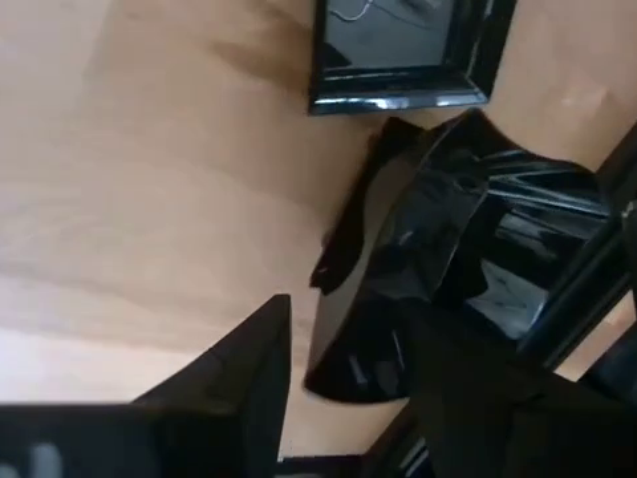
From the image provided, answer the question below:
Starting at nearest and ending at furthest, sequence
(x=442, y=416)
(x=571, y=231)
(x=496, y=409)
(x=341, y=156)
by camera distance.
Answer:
(x=496, y=409) → (x=442, y=416) → (x=571, y=231) → (x=341, y=156)

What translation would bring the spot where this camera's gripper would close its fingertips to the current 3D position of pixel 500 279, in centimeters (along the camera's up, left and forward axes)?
(0.6, -4.5, 2.0)

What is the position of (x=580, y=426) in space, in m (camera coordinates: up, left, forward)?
(-0.022, -0.030, 0.050)

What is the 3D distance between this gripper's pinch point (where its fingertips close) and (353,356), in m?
0.02

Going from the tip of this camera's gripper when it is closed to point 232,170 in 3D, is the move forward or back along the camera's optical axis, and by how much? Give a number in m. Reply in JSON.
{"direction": "forward", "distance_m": 0.030}

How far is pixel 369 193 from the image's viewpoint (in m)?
0.14

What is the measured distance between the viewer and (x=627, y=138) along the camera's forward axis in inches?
8.11

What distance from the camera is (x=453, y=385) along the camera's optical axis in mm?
82

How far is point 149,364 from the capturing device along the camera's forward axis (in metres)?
0.17

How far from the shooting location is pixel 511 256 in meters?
0.13

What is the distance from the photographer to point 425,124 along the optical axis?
0.14 metres

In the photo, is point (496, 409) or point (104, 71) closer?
point (496, 409)

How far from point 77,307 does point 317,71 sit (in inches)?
4.25

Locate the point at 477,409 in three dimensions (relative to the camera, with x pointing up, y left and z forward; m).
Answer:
(-0.029, -0.027, 0.074)

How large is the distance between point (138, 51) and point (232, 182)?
0.05 meters

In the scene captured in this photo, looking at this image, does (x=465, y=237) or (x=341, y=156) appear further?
(x=341, y=156)

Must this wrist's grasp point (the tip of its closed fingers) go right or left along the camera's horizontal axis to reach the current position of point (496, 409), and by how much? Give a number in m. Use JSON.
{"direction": "right", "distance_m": 0.018}

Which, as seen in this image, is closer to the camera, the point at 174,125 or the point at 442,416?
the point at 442,416

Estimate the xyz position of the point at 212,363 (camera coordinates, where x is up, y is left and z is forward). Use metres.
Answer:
(-0.019, 0.016, 0.066)

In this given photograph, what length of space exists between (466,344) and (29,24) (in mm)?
118

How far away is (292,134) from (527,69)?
9.4cm

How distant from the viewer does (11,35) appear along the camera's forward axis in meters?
0.10

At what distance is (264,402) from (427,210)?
6.7cm

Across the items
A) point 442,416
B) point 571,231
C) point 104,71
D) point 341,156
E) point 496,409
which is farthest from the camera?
point 341,156

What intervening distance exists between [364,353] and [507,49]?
11.6 cm

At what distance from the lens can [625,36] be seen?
17.6 cm

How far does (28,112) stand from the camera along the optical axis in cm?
10.7
